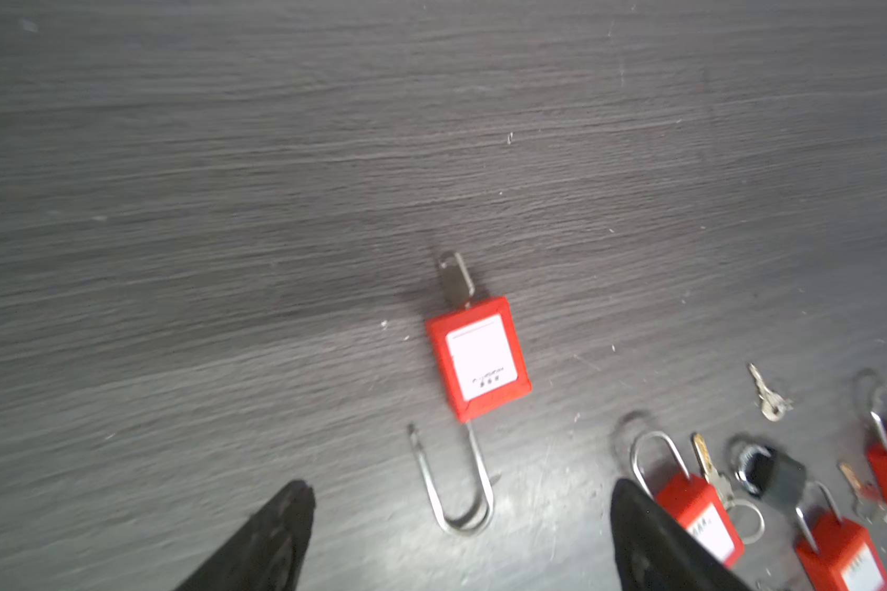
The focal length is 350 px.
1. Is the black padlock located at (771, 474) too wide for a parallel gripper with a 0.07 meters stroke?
No.
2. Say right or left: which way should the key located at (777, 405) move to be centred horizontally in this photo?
left
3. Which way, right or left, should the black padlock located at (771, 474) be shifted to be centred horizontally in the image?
left
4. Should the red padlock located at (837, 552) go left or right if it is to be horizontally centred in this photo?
left
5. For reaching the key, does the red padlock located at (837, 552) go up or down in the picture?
up
